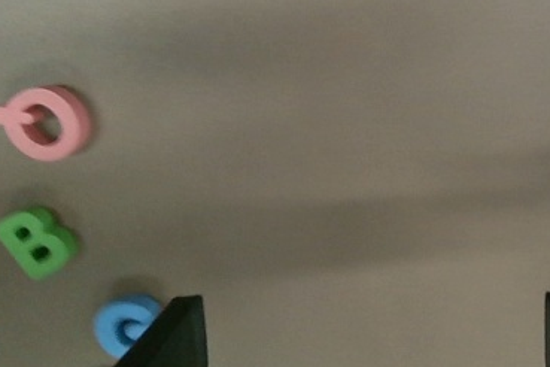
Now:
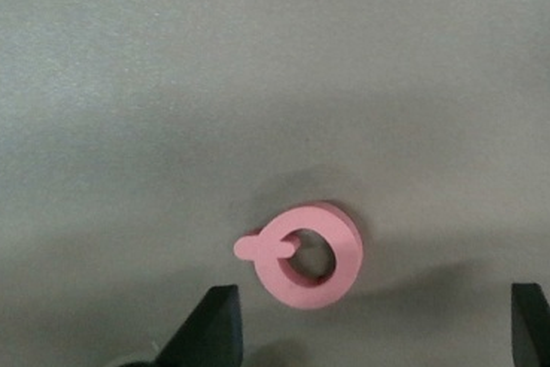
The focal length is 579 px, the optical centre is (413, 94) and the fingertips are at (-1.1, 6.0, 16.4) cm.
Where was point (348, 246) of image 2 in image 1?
[70, 119]
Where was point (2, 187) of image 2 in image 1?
out of view
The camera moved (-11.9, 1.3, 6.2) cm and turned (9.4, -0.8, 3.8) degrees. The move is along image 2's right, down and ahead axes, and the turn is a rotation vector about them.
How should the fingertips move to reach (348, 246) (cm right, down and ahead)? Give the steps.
Same point in image 1: (70, 119)
Lens distortion: small
With the camera's turn undone = (70, 119) rotated by (-9.4, 0.8, -3.8) degrees = (78, 238)
Parallax in x = 78 - 348 = -270 px
Pixels from centre = 78 - 413 = -335 px
Depth = (focal length × move right - pixels from centre × move ahead) / parallax = (579 × (-11.9) - (-335) × 6.2) / (-270) = (-6890.1 - (-2077)) / (-270) = -4813.1 / (-270) = 17.8 cm
Right of the camera = (x - centre x) × depth / focal length = (348 - 413) × 17.8 / 579 = -2.0 cm
Down from the camera = (y - centre y) × depth / focal length = (246 - 94) × 17.8 / 579 = 4.7 cm
From the fingertips = (right, down, depth) - fingertips = (-2.0, 4.7, 17.8) - (-1.1, 6.0, 16.4) = (-0.9, -1.3, 1.4) cm
Is that point where the fingertips would close? no
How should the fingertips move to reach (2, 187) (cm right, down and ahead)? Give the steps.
Same point in image 1: out of view, so can't triangulate
Estimated depth ≈ 18.7 cm
Right of the camera ≈ -13.5 cm
Down from the camera ≈ 3.0 cm
From the fingertips = (right, down, depth) - fingertips = (-13.5, 3.0, 18.7) - (-1.1, 6.0, 16.4) = (-12.4, -3.0, 2.3) cm
Is that point where the fingertips would close? no
